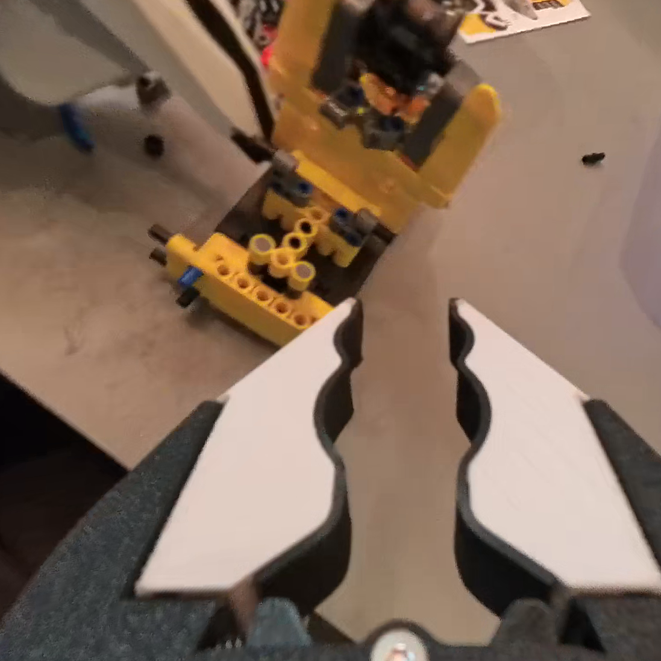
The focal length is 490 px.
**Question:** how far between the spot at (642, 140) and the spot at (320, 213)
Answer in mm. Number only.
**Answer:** 276

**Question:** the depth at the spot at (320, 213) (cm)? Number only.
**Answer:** 18.5

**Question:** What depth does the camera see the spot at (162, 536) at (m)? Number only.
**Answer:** 0.073

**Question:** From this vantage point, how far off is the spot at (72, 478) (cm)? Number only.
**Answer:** 30.5

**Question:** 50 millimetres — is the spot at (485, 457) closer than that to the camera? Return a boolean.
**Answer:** false

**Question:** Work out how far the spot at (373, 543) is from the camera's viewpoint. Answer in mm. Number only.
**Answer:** 195

